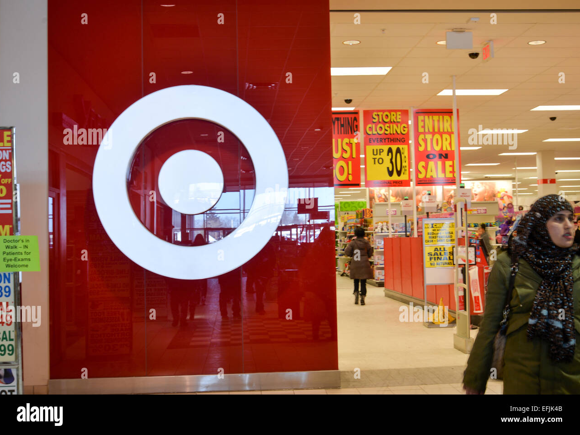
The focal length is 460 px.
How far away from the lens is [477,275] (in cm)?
611

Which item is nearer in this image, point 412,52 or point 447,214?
point 412,52

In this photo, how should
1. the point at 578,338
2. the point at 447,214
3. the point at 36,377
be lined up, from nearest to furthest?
the point at 578,338
the point at 36,377
the point at 447,214

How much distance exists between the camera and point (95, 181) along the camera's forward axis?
425cm

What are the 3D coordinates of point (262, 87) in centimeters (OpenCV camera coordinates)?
(-27, -127, 445)

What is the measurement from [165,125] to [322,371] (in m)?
2.77

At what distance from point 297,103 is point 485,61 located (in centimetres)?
343

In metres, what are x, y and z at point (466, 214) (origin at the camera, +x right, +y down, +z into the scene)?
(2.23, -0.03, 5.80)

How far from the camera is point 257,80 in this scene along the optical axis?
14.6ft

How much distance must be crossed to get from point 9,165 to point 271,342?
8.60ft

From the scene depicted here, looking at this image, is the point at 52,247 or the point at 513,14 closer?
the point at 52,247

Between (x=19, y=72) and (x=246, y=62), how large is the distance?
2.13 meters

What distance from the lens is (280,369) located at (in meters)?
4.34

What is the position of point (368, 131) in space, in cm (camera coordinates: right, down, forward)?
(152, -166, 885)

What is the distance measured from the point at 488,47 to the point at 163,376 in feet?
18.8

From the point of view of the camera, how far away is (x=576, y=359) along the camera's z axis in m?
1.82

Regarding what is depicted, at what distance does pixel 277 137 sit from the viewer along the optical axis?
4.40 meters

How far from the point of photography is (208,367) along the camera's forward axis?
4.32 meters

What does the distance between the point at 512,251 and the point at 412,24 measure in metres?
4.42

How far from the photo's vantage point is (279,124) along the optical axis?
4449 mm

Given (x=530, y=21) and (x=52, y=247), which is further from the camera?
(x=530, y=21)

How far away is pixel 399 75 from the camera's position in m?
7.59

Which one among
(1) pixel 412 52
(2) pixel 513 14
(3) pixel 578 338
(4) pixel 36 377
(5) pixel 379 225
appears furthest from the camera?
(5) pixel 379 225
